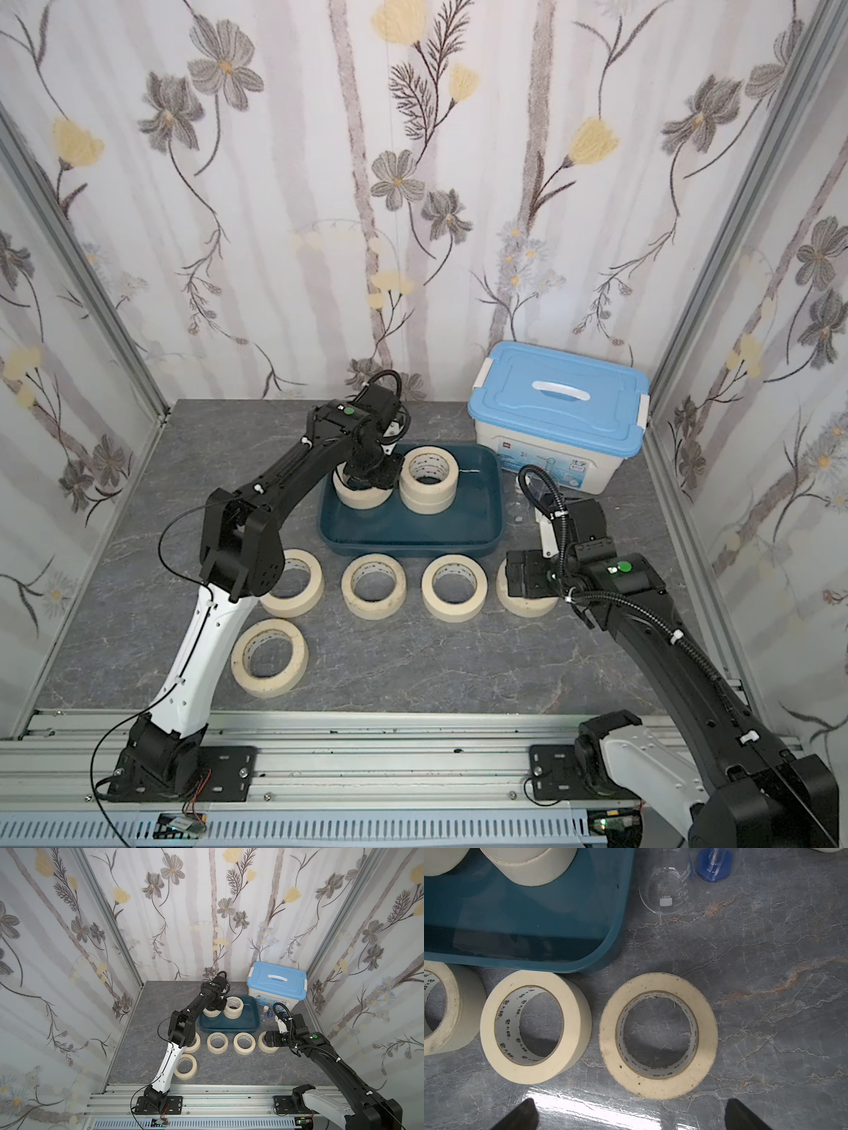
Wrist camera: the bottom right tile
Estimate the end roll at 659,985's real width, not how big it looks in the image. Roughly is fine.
0.11 m
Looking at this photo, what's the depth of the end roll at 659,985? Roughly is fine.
0.19 m
